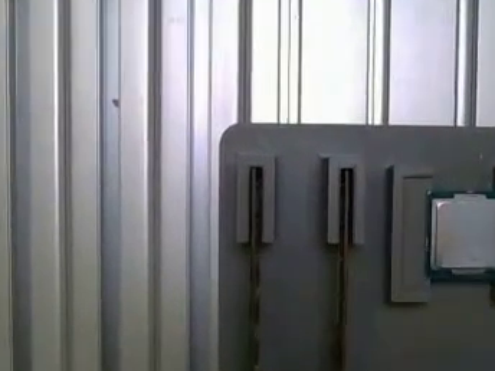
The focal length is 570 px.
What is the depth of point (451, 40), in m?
0.25
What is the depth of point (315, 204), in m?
0.24
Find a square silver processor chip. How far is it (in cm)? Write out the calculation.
Location: (469, 223)
Endpoints: (469, 193), (469, 273)
Size in the image = 273 - 193 = 80 px
True size ≈ 3.4 cm
Distance from the camera = focal length × true size / size in the image = 570 × 3.4 / 80 = 24.2 cm
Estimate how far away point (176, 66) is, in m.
0.25
